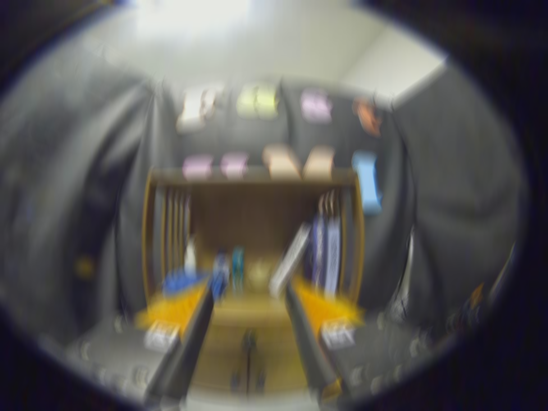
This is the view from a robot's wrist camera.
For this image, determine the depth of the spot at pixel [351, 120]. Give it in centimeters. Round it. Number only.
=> 102
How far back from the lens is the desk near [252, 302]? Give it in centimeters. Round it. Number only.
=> 45
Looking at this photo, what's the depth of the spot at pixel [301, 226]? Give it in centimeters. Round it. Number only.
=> 77
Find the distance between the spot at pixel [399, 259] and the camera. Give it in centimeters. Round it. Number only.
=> 90
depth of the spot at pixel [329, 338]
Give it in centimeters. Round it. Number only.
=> 6
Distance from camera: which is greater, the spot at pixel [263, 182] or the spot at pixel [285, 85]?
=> spot at pixel [285, 85]
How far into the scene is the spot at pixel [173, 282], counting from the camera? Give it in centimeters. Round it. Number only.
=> 42
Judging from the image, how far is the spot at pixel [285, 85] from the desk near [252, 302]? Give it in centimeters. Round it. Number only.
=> 140
